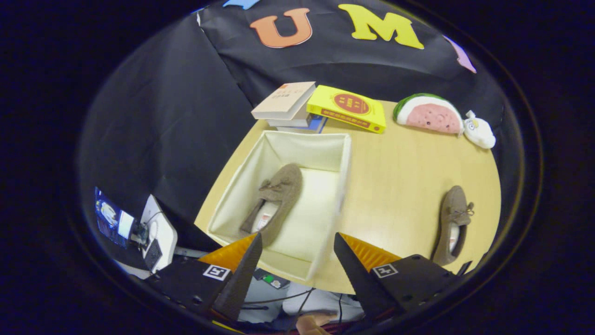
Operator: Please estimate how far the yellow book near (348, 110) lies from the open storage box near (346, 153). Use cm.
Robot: 28.8 cm
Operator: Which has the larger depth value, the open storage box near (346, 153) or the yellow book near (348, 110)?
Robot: the yellow book
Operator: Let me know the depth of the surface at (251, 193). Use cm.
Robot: 32.6 cm
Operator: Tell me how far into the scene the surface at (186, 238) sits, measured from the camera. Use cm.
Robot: 69.6 cm
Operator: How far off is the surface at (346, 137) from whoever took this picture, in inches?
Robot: 9.9 in
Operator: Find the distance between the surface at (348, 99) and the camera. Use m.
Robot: 0.471 m
